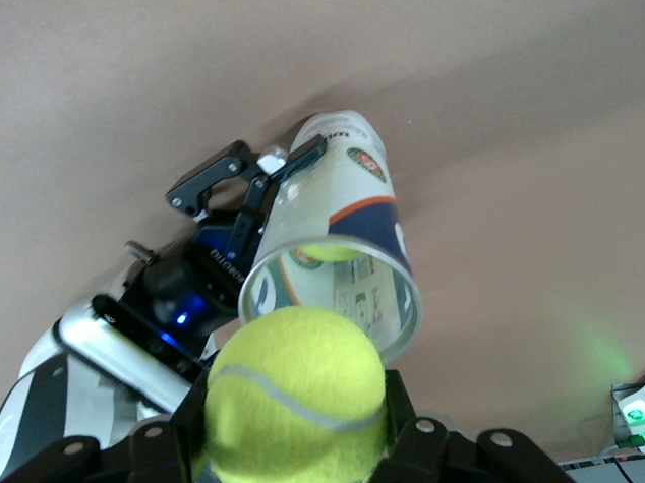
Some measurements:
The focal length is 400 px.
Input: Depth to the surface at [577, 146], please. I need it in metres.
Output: 0.336
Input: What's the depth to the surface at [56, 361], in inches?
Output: 12.0
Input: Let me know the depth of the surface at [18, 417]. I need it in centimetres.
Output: 27.3
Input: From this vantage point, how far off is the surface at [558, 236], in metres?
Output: 0.389
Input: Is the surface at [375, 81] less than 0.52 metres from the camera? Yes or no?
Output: yes
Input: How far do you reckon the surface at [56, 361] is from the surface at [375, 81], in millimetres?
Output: 331
